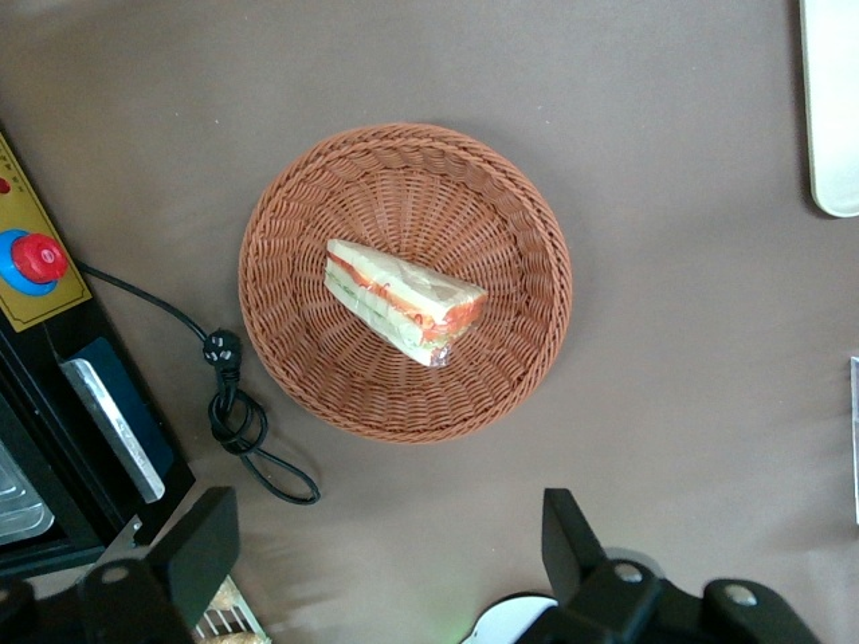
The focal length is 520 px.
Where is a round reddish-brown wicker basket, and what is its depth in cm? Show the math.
Location: (289, 242)
Edges: (238, 283), (572, 283)
Size in the image = 572 − 238 = 334 px
Real size ≈ 28.9 cm
Distance from the camera = focal length × real size ÷ size in the image = 520 × 28.9 ÷ 334 = 45.0 cm
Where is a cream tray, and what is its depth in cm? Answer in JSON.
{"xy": [835, 121], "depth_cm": 43.7}
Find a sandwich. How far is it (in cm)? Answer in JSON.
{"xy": [403, 298], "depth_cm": 40.1}
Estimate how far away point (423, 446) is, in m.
0.577
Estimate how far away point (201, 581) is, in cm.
12.5
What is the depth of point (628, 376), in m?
0.537
